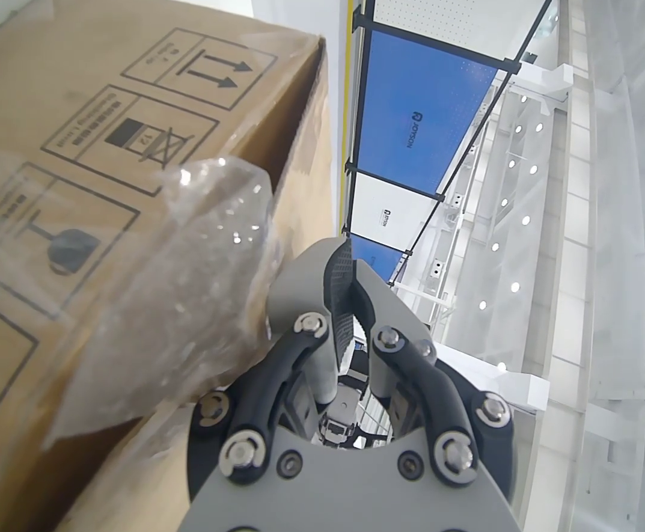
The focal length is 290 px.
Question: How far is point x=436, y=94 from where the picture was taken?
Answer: 80.0 in

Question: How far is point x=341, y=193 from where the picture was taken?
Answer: 132.4 in

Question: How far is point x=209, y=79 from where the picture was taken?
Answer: 3.9 in

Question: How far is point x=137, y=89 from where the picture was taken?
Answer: 3.9 in

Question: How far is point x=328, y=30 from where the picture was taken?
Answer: 64.4 in

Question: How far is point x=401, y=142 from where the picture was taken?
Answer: 100.4 in

